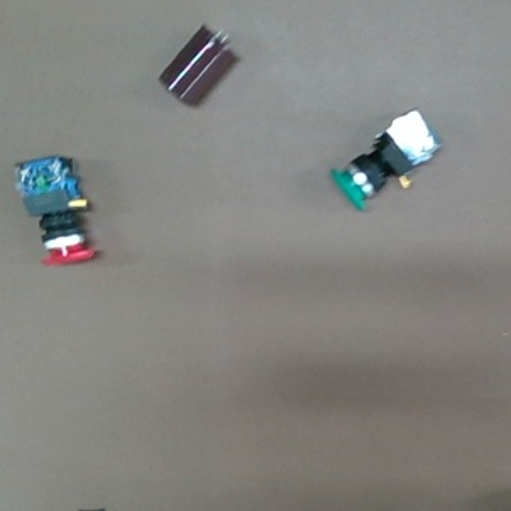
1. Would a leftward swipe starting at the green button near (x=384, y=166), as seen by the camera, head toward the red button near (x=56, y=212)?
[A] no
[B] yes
B
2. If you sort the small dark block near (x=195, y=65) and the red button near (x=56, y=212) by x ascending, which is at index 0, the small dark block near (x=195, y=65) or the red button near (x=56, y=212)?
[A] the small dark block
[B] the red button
B
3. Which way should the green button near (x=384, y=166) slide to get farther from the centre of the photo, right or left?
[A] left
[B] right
B
